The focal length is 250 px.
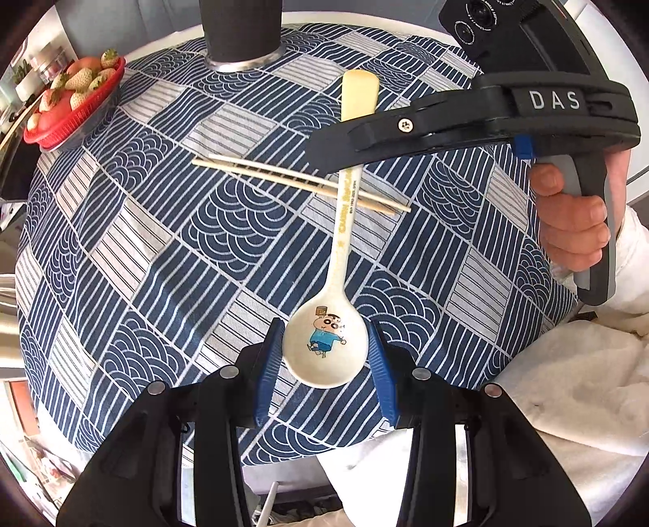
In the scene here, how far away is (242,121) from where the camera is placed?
0.22 m

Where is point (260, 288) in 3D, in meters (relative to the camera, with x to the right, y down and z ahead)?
(-0.047, 0.018, 0.182)

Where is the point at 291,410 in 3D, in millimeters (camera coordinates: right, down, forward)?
(-24, 110, 163)

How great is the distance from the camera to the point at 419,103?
0.07m

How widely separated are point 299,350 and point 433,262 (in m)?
0.15

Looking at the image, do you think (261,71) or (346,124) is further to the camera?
(261,71)

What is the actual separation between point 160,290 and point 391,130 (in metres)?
0.19

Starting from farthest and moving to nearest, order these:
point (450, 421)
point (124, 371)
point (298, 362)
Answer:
point (124, 371)
point (298, 362)
point (450, 421)

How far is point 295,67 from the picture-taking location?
0.25 m

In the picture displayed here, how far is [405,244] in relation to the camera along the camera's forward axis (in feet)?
0.68

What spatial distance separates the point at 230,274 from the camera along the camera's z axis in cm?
18.2

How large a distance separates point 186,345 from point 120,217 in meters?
0.14

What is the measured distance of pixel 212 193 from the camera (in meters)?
0.19

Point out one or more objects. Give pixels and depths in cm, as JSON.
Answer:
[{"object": "white cartoon-printed plastic spoon", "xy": [328, 345], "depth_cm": 12.0}]

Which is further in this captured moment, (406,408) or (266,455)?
(266,455)

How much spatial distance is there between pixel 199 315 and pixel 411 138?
0.18 m

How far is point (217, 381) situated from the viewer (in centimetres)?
7.2

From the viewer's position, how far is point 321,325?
0.12m
